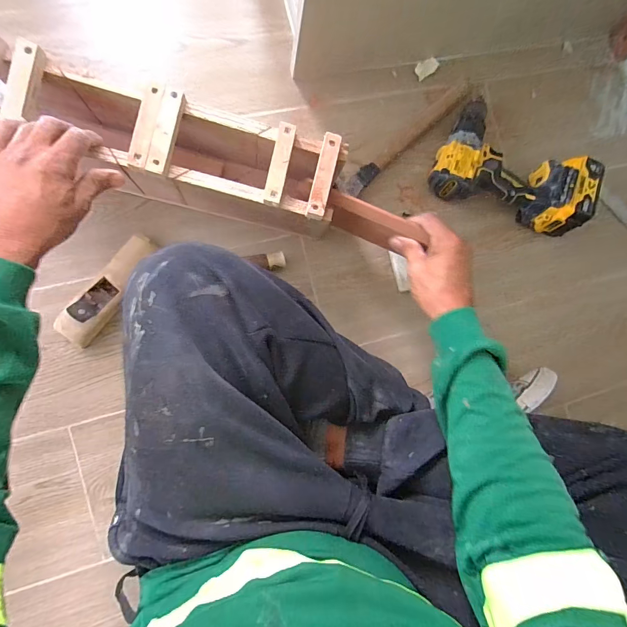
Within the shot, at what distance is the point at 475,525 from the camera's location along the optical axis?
13.88 inches

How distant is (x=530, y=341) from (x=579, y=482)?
279 millimetres

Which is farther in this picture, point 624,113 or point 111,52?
point 624,113

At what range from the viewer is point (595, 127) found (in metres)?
0.674

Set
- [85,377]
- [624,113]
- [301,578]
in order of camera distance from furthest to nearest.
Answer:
[624,113], [85,377], [301,578]

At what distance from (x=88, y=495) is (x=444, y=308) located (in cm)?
55.7

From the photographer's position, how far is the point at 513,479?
336 millimetres

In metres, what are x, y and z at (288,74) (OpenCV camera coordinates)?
(-0.041, -0.397, 0.582)

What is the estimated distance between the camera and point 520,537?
321 millimetres

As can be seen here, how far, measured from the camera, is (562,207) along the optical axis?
55.1 cm

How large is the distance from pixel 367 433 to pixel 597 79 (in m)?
0.774

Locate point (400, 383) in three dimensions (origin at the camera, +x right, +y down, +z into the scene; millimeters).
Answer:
(126, 101, 508)

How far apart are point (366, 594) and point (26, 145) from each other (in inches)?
21.14

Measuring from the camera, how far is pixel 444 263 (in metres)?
0.421

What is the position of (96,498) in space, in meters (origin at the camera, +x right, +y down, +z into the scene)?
(-0.317, 0.270, 0.513)

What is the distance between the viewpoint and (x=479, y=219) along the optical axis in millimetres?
612

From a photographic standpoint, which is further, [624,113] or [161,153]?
[624,113]

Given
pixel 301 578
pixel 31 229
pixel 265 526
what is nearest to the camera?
pixel 301 578

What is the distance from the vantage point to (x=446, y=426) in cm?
41.0

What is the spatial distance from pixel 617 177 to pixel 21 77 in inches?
37.79

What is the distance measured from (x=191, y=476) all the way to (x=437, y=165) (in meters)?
0.565

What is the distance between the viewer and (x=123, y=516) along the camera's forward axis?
41.0 cm

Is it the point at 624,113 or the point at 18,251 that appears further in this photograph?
the point at 624,113
